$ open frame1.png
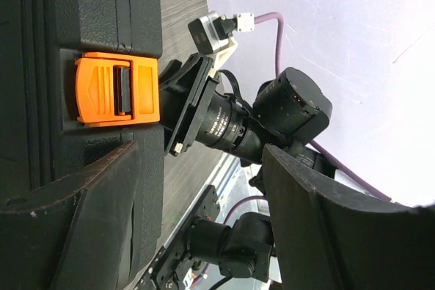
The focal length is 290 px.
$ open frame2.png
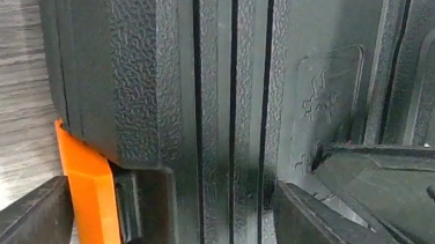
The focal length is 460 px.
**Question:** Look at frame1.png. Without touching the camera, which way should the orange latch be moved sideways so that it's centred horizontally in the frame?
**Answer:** right

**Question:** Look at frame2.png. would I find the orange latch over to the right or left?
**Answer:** left

